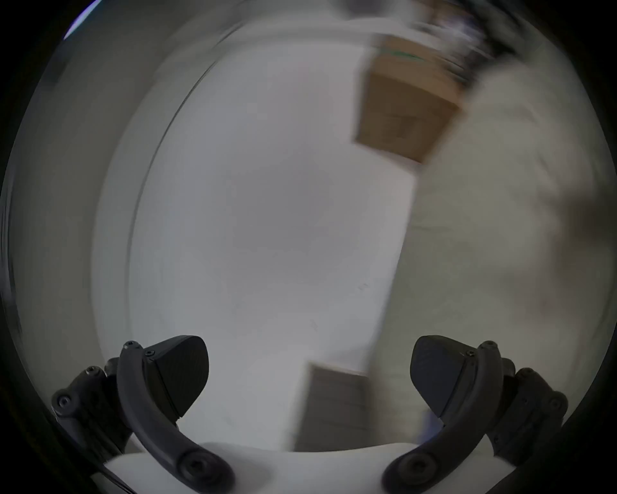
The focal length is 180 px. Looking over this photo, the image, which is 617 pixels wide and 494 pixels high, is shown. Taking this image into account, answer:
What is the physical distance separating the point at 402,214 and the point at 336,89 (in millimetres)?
1129

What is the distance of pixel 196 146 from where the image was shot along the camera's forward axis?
1.333 m

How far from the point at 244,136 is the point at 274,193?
0.601 metres

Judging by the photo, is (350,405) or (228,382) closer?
(350,405)

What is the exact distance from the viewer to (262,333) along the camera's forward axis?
1191 millimetres

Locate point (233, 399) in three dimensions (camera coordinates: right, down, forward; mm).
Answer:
(-719, 1441, 1234)

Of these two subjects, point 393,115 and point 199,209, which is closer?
point 393,115

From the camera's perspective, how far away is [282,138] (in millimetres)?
1176

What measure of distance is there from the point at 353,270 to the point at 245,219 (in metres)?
0.801

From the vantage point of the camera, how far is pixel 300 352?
1136 millimetres

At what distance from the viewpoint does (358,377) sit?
0.937 metres

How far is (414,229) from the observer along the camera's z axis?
0.930m

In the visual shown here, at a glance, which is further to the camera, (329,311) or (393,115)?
(329,311)

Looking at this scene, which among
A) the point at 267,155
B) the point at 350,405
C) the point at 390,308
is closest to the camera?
the point at 350,405

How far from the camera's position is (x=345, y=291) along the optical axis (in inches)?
43.14

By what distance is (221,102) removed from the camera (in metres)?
1.298

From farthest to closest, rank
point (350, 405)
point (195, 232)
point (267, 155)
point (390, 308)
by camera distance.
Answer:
1. point (195, 232)
2. point (267, 155)
3. point (390, 308)
4. point (350, 405)

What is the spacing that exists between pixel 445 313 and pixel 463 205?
0.363 metres

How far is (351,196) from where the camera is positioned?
1096 millimetres

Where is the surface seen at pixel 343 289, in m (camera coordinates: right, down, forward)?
(0.214, 0.261, 1.099)

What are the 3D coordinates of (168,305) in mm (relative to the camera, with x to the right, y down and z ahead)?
(-1380, 566, 1388)

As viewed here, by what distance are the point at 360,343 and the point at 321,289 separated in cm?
45.1

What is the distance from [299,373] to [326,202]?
1.224m
